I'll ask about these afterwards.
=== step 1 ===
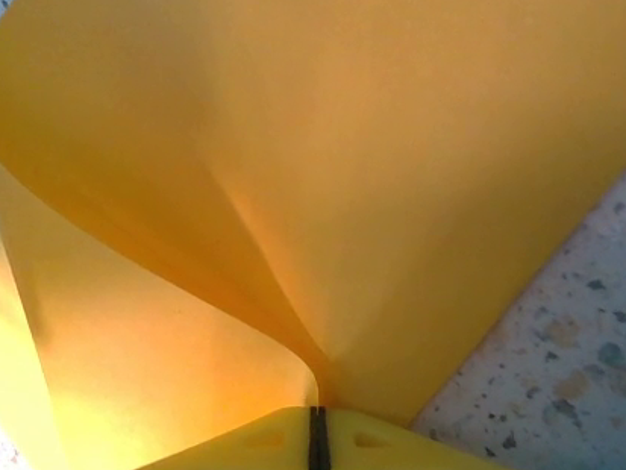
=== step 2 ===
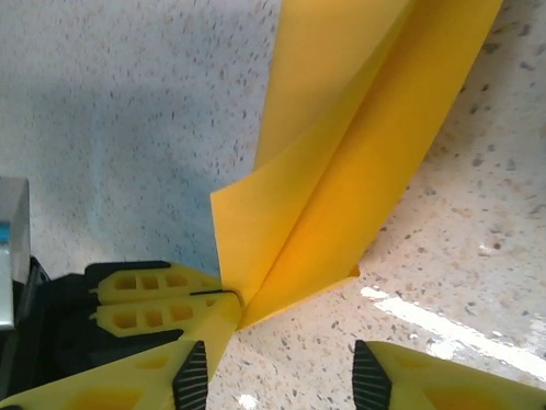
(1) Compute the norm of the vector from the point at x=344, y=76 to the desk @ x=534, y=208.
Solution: About 8.0cm
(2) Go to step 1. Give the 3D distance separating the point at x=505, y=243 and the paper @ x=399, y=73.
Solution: About 2.5cm
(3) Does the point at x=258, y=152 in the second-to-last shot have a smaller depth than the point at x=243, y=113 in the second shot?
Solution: Yes
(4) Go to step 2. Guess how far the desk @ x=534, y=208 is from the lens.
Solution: About 12.7cm
